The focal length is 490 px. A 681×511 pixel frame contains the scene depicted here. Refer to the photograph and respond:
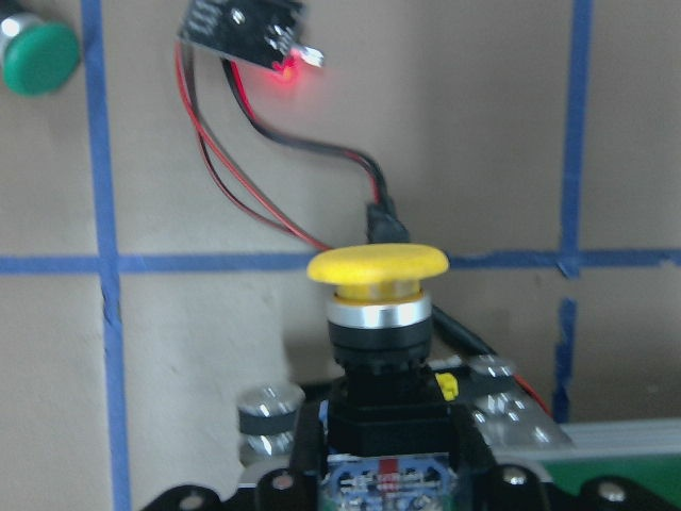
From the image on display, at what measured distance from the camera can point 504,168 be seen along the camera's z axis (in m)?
0.253

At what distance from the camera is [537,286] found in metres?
0.261

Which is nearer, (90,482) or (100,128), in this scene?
(100,128)

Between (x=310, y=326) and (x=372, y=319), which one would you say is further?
(x=310, y=326)

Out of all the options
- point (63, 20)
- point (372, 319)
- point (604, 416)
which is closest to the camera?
point (372, 319)

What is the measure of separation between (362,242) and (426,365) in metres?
0.111

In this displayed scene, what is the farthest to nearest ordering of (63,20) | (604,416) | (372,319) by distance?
(604,416)
(63,20)
(372,319)

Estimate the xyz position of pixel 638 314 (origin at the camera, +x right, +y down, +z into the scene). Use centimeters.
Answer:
(15.8, 3.1, 26.4)

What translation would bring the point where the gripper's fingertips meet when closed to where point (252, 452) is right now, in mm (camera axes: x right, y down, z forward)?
(-49, 21, 38)

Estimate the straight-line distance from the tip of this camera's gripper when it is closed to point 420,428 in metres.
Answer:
0.030

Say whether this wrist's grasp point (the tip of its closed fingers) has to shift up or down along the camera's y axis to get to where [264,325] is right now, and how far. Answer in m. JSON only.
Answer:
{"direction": "up", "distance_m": 0.022}

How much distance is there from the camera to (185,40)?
0.226 meters

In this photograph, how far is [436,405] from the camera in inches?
5.42

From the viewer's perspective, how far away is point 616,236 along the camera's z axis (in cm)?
25.8

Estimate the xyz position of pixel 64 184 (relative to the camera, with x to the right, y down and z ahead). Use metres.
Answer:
(-0.142, -0.037, 0.251)

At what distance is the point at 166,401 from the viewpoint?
0.875 feet

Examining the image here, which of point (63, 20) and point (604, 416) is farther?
point (604, 416)

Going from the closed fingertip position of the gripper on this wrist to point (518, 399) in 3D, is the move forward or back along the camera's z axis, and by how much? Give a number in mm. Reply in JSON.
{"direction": "forward", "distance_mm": 73}

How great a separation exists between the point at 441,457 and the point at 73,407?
0.219 m

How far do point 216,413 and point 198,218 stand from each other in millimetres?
106

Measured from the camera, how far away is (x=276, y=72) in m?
0.231

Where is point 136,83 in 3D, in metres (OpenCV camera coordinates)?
(-0.103, -0.087, 0.245)

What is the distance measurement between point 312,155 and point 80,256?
0.430 ft

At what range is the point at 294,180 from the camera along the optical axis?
252mm

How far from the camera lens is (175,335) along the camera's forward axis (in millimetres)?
262

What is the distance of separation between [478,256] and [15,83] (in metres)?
0.233

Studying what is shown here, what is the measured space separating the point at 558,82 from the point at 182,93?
187 mm
